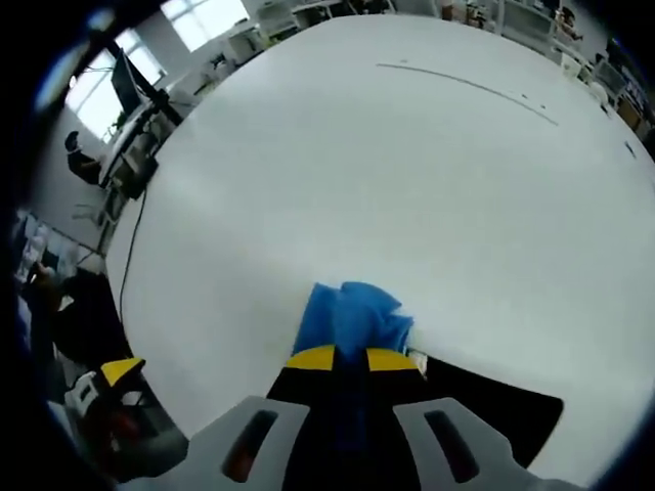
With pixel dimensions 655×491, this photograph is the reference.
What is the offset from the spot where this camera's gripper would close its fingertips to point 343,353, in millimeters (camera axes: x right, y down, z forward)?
(-10, -3, -28)

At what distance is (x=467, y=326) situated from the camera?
12.1cm

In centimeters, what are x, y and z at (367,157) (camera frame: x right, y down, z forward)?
(2.5, -8.5, 18.4)

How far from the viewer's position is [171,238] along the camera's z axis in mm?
217

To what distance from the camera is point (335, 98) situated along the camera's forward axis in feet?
0.754

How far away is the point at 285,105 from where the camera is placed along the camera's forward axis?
0.823 ft

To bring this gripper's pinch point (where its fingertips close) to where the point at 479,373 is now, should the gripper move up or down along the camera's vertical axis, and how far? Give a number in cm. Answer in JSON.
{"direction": "down", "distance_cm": 3.0}

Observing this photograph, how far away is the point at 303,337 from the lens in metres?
0.119

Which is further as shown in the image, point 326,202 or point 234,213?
point 234,213

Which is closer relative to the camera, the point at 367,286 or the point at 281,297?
the point at 367,286

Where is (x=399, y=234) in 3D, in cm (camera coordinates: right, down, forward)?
(4.3, -1.1, 15.4)

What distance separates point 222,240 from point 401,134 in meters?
0.206

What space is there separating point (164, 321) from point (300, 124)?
0.288 metres

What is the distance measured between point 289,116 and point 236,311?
0.240m

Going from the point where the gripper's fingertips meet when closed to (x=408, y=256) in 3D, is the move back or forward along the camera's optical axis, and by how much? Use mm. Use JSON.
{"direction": "forward", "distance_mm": 19}

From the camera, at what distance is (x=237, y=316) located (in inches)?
6.35

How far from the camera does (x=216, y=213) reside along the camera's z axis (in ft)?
0.677

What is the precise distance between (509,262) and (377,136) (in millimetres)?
165

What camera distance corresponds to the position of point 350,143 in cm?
19.4

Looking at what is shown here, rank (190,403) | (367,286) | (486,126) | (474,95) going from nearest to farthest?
(367,286)
(190,403)
(486,126)
(474,95)

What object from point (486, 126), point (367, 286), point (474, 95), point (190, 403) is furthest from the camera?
point (474, 95)

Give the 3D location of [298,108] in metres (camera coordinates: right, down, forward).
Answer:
(-0.056, -0.188, 0.239)

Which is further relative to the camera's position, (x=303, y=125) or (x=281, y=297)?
(x=303, y=125)

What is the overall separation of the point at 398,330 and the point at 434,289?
4.4 centimetres

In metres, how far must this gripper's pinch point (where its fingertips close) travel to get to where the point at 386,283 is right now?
0.042

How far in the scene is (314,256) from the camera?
6.43 inches

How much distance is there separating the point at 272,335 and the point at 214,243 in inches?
4.45
